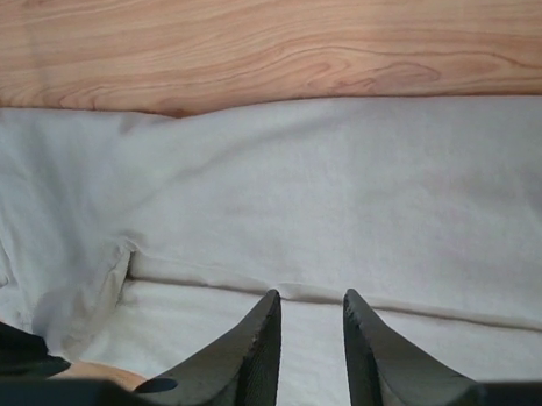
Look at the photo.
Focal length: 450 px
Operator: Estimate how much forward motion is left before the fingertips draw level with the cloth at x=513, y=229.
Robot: 0.051 metres.
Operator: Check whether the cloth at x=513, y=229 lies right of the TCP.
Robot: Yes.
